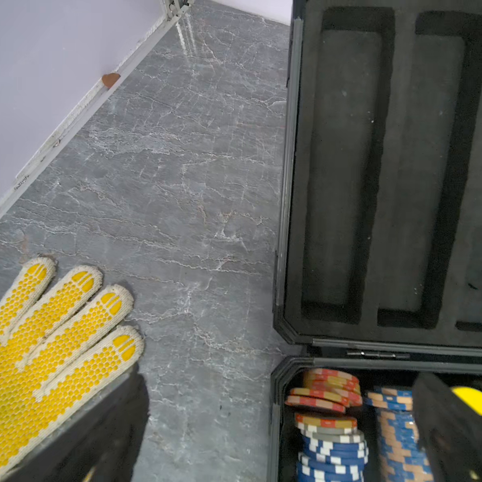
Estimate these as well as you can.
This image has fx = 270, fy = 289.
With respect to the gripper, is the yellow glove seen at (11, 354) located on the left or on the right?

The yellow glove seen at (11, 354)? left.

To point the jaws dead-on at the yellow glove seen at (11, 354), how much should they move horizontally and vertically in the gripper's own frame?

It's 20.6 cm to the left and 8.5 cm down.

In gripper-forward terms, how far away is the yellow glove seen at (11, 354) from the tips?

8.9 cm.

